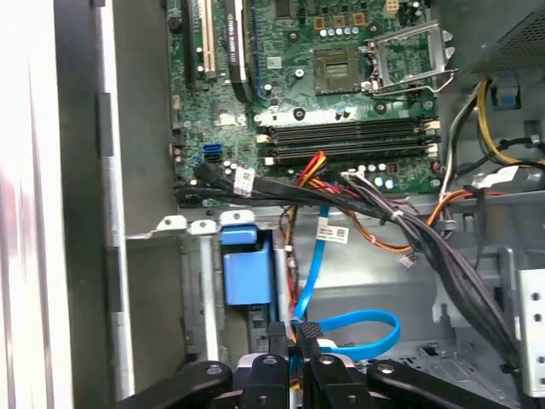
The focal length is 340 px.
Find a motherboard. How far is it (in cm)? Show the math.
Location: (278, 81)
Endpoints: (172, 96), (433, 96)
Span in pixels = 433 − 172 = 261 px
Physical span ≈ 24.3 cm
Depth = focal length × physical span ÷ span in pixels = 340 × 24.3 ÷ 261 = 31.7 cm
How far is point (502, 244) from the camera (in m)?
0.224
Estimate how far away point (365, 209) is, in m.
0.255
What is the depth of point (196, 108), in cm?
32.0
